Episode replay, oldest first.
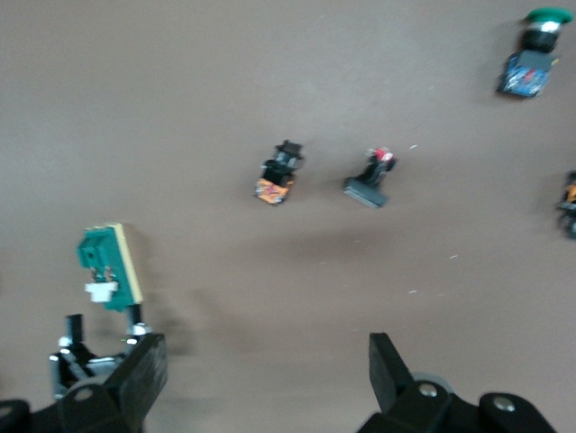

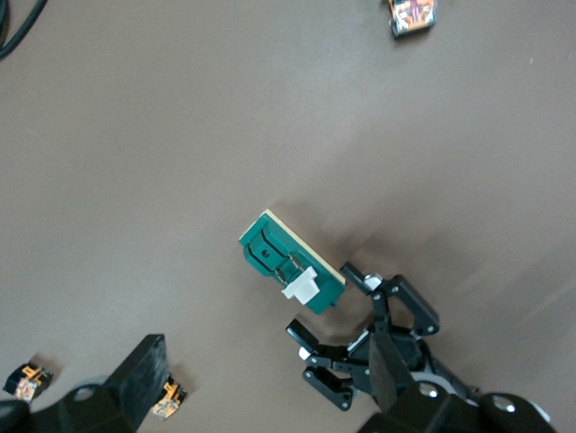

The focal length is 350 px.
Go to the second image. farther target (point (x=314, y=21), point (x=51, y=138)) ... point (x=51, y=138)
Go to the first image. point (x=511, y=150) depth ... 38 cm
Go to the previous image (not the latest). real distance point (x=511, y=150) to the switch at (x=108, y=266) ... 52 cm
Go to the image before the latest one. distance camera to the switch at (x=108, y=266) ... 47 cm
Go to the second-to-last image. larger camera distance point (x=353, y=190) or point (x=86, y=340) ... point (x=86, y=340)
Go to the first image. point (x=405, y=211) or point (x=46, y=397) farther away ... point (x=46, y=397)
